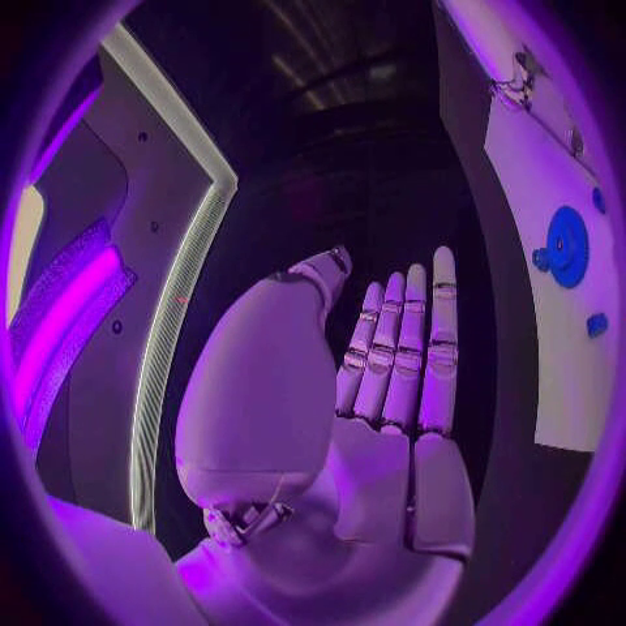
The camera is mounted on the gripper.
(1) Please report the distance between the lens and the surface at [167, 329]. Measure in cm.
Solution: 100.5 cm
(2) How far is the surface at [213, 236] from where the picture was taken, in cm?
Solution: 127.2 cm
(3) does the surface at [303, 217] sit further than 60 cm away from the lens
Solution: Yes
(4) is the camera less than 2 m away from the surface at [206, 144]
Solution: Yes
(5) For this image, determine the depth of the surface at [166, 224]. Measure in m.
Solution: 1.008 m
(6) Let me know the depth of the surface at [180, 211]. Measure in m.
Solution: 1.094 m
